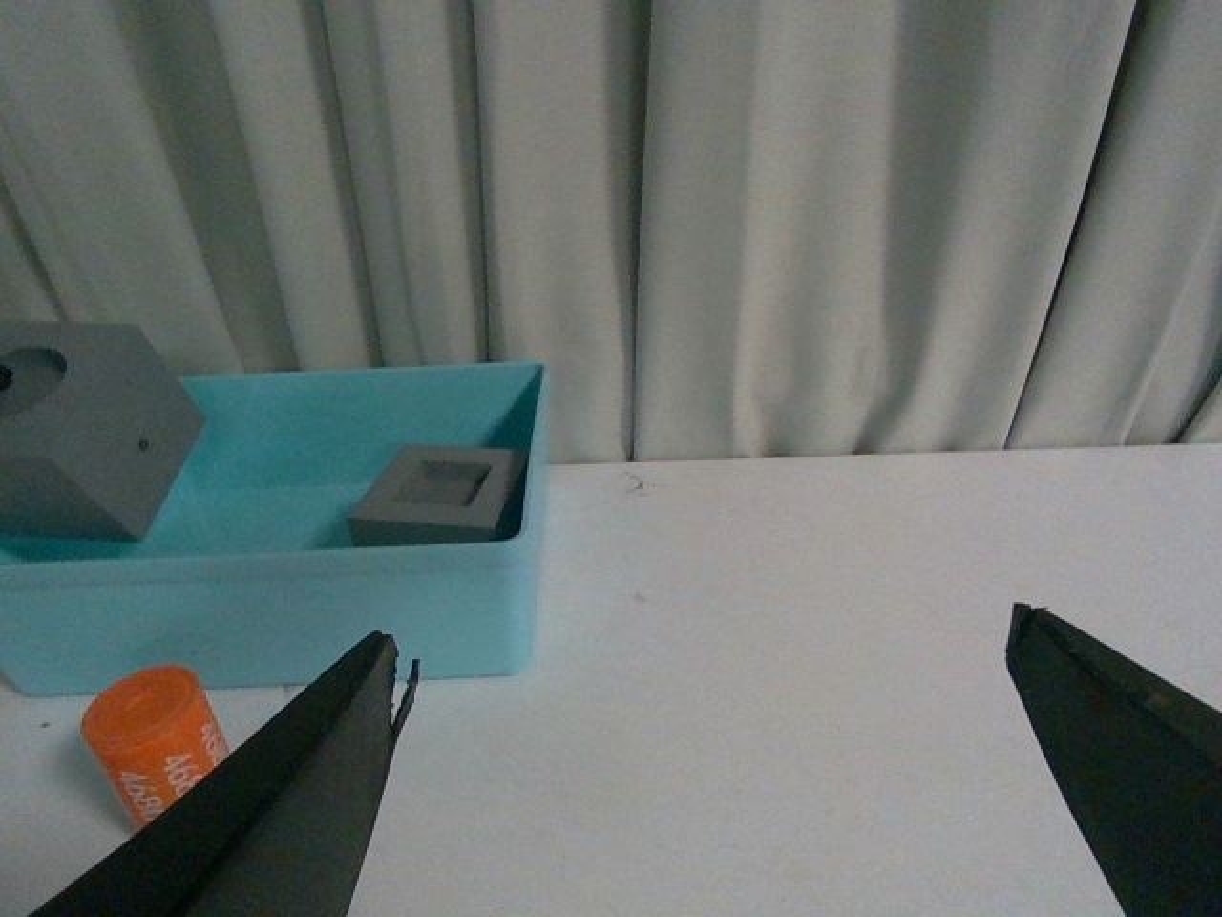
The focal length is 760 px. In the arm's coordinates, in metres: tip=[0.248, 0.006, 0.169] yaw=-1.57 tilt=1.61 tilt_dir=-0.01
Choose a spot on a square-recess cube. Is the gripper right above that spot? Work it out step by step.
Square-recess cube: at (443, 495)
Spot straight below the gripper: below the image
Offset right in the image: about -0.117 m
Offset up in the image: about 0.331 m
Image right, in the arm's axes = (cos(yaw), sin(yaw)) = (cos(-1.57), sin(-1.57)) = (0.001, -1.000)
Image up, in the arm's axes = (-sin(yaw), cos(yaw)) = (1.000, 0.001)
Move = offset right * image right + offset up * image up = -0.117 * (0.001, -1.000) + 0.331 * (1.000, 0.001) = (0.331, 0.117) m
New position = tip + move = (0.248, 0.006) + (0.331, 0.117) = (0.579, 0.123) m
Length of the move = sqrt(0.331^2 + 0.117^2) = 0.351 m
Lined up (within 0.02 m)? 0.351 >= 0.02, so no
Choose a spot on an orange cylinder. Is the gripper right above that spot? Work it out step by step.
Orange cylinder: at (149, 726)
Spot straight below the gripper: below the image
Offset right in the image: about -0.210 m
Offset up in the image: about 0.155 m
Image right, in the arm's axes = (cos(yaw), sin(yaw)) = (cos(-1.57), sin(-1.57)) = (0.001, -1.000)
Image up, in the arm's axes = (-sin(yaw), cos(yaw)) = (1.000, 0.001)
Move = offset right * image right + offset up * image up = -0.210 * (0.001, -1.000) + 0.155 * (1.000, 0.001) = (0.155, 0.210) m
New position = tip + move = (0.248, 0.006) + (0.155, 0.210) = (0.403, 0.216) m
Length of the move = sqrt(0.155^2 + 0.210^2) = 0.261 m
Lined up (within 0.02 m)? 0.261 >= 0.02, so no
